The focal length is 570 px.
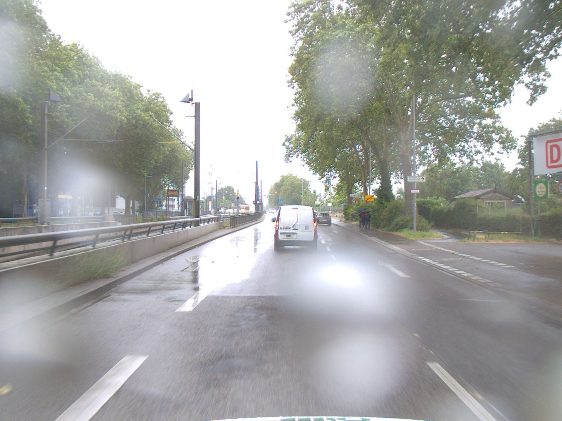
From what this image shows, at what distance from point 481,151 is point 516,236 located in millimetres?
16665

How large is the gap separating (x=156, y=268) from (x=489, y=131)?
116 ft

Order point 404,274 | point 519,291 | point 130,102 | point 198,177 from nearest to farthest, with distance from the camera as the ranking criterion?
point 519,291 → point 404,274 → point 198,177 → point 130,102

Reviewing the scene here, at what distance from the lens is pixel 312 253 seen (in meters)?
21.7

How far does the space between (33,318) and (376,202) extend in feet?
150

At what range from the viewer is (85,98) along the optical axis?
5695 centimetres

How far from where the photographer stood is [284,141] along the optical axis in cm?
7905

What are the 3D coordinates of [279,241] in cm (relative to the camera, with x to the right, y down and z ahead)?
(-7, 114, 2180)

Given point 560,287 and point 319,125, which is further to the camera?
point 319,125

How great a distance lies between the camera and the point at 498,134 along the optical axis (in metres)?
42.0

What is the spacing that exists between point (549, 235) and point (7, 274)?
28740 millimetres

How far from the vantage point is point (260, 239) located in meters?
21.9

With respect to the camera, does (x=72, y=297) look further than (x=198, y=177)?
No

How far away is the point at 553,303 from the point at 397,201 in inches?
1338

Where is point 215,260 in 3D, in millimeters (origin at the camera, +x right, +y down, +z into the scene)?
(-1983, 1427, 17130)

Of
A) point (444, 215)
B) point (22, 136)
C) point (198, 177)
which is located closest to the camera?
point (198, 177)

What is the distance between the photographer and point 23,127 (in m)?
48.4

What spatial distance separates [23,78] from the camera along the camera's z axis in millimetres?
43528

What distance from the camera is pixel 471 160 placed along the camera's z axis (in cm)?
4248

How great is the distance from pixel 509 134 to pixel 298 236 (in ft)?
92.1

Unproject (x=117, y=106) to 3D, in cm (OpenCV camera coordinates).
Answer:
(-1674, -1010, 5838)

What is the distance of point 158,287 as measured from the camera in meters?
11.2

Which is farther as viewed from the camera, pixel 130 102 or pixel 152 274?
pixel 130 102
